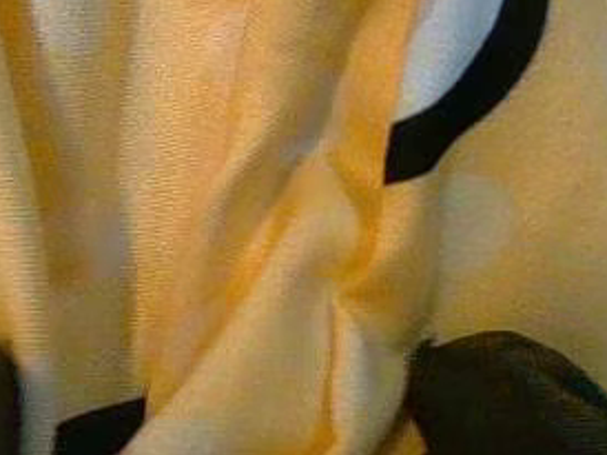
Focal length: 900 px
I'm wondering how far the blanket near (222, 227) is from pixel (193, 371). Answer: Roughly 17 mm
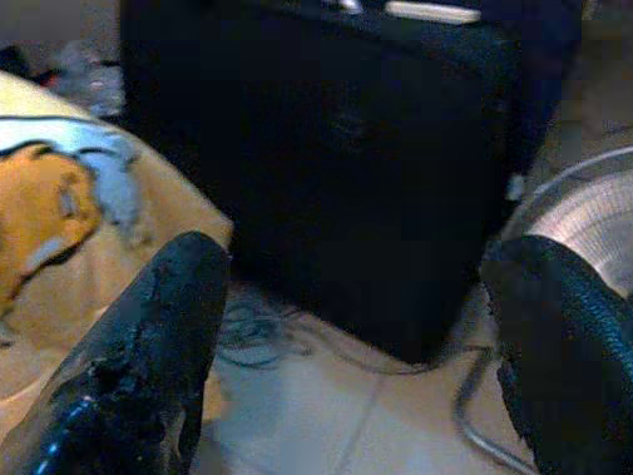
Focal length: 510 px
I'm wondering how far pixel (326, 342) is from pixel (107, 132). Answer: Roughly 595 mm
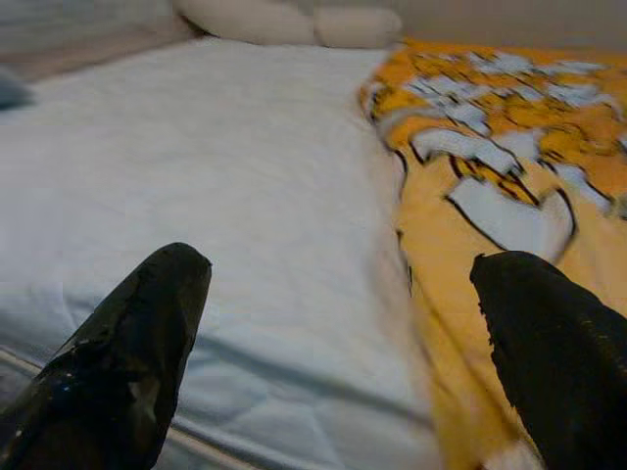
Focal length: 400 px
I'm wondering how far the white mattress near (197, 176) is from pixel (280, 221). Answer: Roughly 168 mm
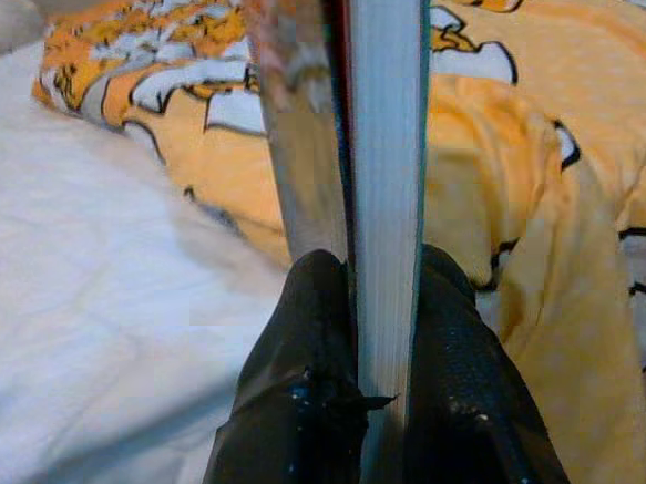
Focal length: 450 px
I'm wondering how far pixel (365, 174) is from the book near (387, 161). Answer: Roughly 3 mm
